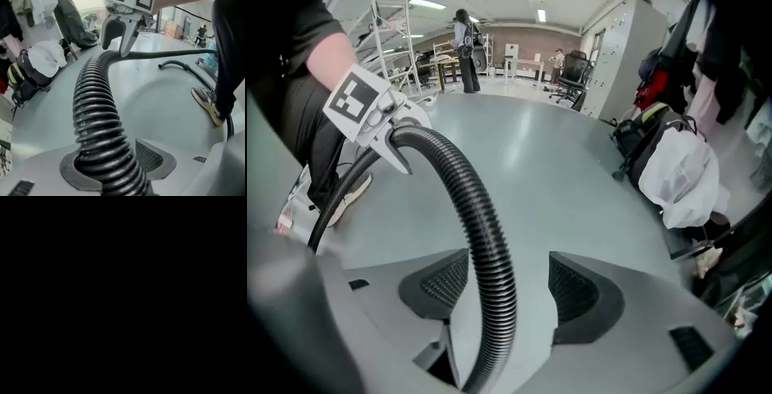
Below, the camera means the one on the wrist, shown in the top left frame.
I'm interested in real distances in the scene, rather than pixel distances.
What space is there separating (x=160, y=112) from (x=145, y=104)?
0.243 ft

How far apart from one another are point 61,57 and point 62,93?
46.6 cm

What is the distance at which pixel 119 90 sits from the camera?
14.25 inches

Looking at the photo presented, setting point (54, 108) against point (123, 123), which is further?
point (54, 108)

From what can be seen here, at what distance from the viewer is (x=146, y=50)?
2.006ft

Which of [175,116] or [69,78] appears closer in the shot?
[175,116]

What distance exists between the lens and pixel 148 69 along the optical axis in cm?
46.0

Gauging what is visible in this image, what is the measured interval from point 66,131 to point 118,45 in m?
1.02

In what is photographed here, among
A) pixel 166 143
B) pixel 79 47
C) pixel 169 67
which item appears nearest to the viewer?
pixel 166 143

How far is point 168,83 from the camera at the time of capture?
37.7 centimetres

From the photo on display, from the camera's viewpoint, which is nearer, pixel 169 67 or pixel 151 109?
pixel 151 109

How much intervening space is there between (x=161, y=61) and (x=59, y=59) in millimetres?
943

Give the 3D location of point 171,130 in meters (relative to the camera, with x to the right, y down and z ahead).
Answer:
(0.197, 0.122, 0.231)

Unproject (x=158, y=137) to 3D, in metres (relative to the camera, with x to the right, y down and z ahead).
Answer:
(0.133, 0.142, 0.220)

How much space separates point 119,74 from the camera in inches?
17.24

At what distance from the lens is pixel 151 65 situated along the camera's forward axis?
0.49 metres

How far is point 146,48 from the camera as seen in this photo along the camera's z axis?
2.180 ft

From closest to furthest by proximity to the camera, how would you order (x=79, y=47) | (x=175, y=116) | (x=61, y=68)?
(x=175, y=116) → (x=61, y=68) → (x=79, y=47)

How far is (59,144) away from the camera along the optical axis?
0.20 meters

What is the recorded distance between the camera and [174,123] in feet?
0.81

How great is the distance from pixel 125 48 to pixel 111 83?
0.822ft

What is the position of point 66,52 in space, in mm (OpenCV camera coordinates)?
(-766, -667, 736)

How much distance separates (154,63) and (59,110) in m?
0.72
